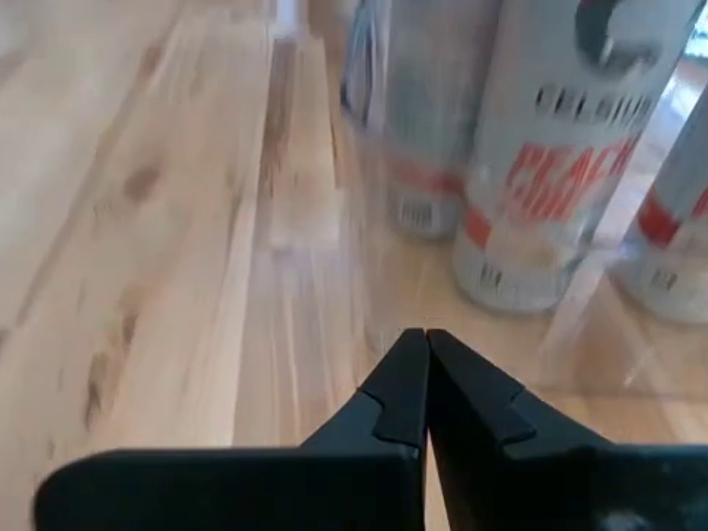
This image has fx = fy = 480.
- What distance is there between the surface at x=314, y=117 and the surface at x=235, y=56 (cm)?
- 12.0 centimeters
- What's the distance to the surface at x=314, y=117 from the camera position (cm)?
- Roughly 33.7 centimeters from the viewpoint.
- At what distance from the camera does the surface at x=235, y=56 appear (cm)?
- Looks like 40.4 centimeters.
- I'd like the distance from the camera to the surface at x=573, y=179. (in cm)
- Roughly 16.2 centimeters.
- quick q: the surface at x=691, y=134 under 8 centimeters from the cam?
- nope
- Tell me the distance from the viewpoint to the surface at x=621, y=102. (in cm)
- 13.9 centimeters or so.
